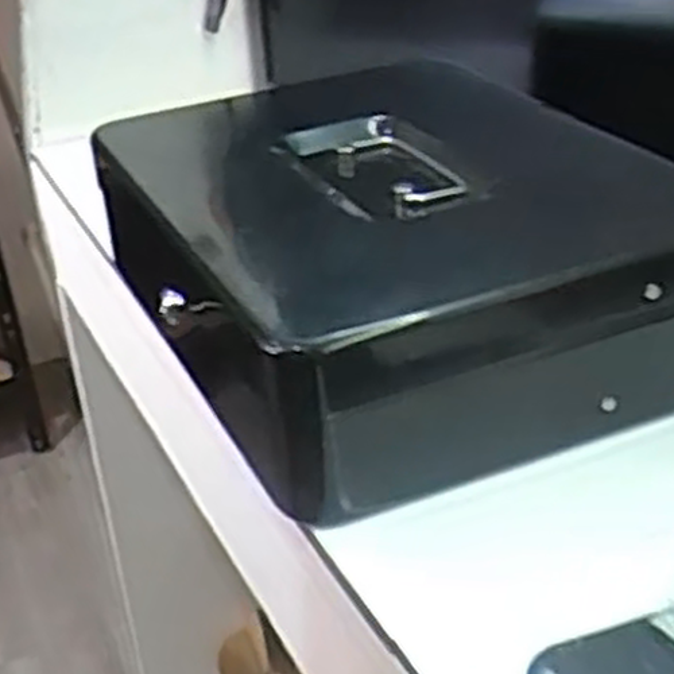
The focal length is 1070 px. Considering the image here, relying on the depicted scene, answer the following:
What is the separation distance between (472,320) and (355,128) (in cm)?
21.2

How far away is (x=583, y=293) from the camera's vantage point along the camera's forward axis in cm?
43.4

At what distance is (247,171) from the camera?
56.8 cm

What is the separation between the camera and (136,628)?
1.376m

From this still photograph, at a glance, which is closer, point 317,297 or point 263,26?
point 317,297

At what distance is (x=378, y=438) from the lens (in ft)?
1.394

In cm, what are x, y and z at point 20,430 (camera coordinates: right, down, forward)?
(-53.0, 15.7, 177.9)

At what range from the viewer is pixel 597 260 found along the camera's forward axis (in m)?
0.431

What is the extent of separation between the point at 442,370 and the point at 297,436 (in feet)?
0.206

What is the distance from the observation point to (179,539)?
137.0cm

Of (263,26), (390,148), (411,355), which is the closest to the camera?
(411,355)

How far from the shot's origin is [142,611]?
138.2cm

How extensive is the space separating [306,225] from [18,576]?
1.204 m

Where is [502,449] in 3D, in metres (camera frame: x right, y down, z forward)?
(0.070, 0.047, 0.450)

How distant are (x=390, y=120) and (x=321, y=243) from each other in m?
0.156

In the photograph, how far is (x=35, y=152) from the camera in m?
0.852

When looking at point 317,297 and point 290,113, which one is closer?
point 317,297

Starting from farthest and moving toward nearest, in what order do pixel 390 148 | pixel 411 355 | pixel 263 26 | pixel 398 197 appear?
pixel 263 26
pixel 390 148
pixel 398 197
pixel 411 355

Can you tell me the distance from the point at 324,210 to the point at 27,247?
1389 mm

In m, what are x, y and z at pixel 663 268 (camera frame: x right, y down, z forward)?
(0.135, -0.028, 0.445)

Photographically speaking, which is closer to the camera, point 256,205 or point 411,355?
point 411,355

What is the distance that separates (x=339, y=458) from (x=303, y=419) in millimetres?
23

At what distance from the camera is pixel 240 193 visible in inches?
21.75
